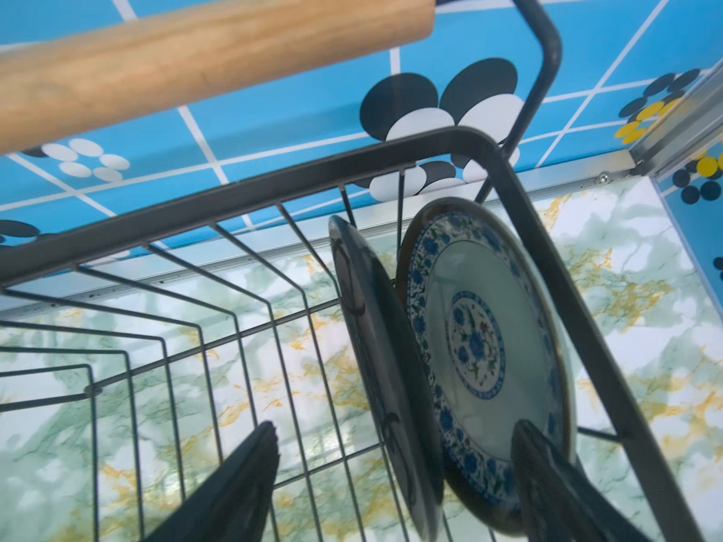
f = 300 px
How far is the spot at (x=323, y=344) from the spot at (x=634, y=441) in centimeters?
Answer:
20.0 cm
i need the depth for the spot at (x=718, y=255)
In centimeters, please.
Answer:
26.4 cm
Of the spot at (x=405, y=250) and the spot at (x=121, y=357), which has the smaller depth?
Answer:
the spot at (x=405, y=250)
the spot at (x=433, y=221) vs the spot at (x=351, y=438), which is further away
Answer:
the spot at (x=351, y=438)
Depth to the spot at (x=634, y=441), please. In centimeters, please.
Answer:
8.1 cm
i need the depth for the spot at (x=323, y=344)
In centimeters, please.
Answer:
24.9 cm
